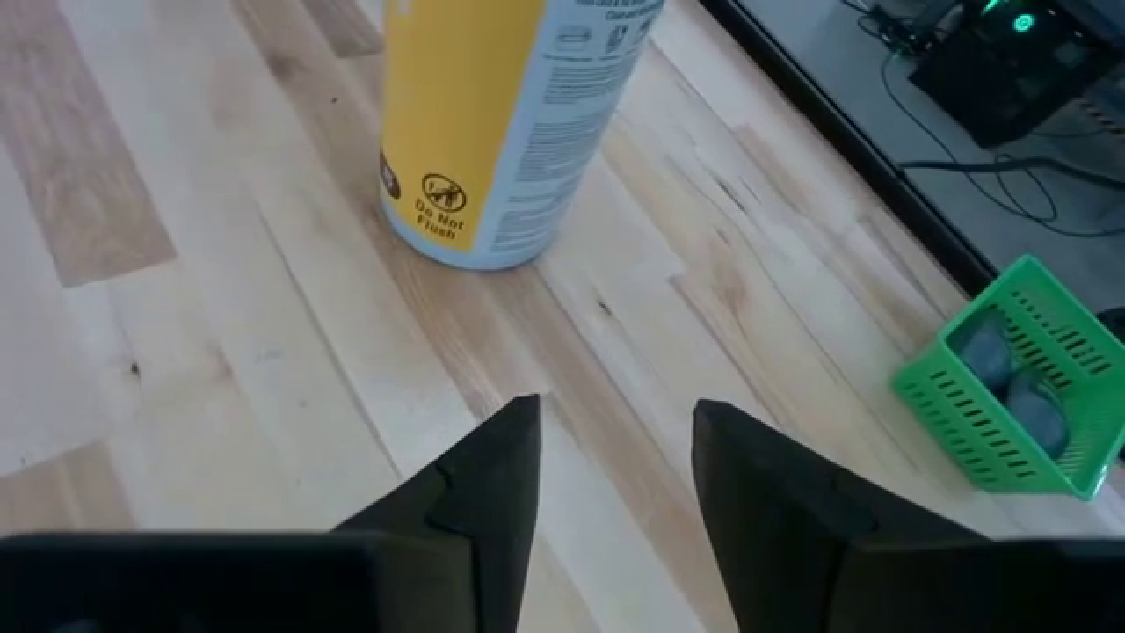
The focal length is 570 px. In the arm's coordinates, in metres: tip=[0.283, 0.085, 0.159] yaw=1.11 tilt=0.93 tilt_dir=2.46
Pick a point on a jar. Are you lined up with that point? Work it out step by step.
Jar: pixel (510, 122)
Going straight down, the gripper lands at: (479, 554)
Offset right in the image ≈ -0.016 m (measured in the arm's xy plane; from this camera angle, the point appears right of the landing spot)
Offset up in the image ≈ 0.146 m
Image right, in the arm's axes = (cos(yaw), sin(yaw)) = (cos(1.11), sin(1.11)) = (0.445, 0.896)
Image up, in the arm's axes = (-sin(yaw), cos(yaw)) = (-0.896, 0.445)
Move = offset right * image right + offset up * image up = -0.016 * (0.445, 0.896) + 0.146 * (-0.896, 0.445) = (-0.138, 0.051) m
Target = tip + move = (0.283, 0.085) + (-0.138, 0.051) = (0.145, 0.136) m
Distance to move = sqrt((-0.138)^2 + 0.051^2) = 0.147 m
Lined up (within 0.02 m)? 0.147 >= 0.02, so no
